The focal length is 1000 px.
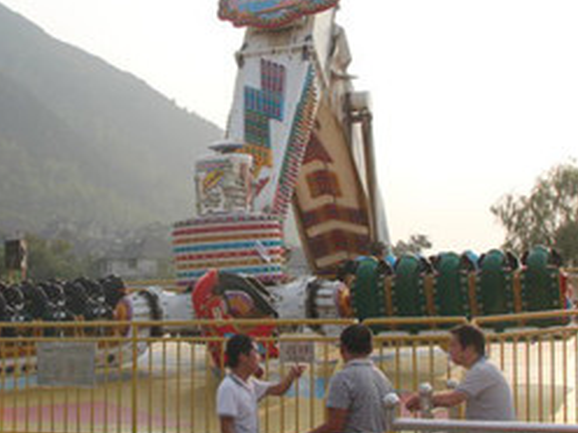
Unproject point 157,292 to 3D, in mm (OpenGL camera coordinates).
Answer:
(-2168, -1243, -16420)

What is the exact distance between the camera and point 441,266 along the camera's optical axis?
16.2 meters

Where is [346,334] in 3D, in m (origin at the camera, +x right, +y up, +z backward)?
(0.33, -0.69, -5.92)

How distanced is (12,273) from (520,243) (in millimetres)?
29700

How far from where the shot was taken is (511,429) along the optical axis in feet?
17.1

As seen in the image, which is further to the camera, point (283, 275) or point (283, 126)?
point (283, 126)

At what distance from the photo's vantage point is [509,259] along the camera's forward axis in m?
16.2

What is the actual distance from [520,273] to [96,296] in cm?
722

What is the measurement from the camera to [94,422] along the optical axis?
32.2 ft

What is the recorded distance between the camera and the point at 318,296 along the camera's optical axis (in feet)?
52.8

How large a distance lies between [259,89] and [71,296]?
1164cm

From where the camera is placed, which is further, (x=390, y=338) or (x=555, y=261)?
(x=555, y=261)

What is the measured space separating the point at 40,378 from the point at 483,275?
8.76m

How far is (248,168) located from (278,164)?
598 centimetres

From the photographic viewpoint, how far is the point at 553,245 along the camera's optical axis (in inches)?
1750

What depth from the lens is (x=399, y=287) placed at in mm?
16191

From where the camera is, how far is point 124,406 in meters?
10.8

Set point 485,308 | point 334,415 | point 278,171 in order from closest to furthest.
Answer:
1. point 334,415
2. point 485,308
3. point 278,171

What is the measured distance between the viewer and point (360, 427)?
5.78m

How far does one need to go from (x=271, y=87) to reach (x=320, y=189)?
5.29 metres

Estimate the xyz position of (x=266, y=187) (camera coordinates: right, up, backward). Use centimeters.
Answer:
(-57, 75, -2555)

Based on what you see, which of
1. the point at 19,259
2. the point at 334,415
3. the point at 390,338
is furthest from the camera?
the point at 19,259
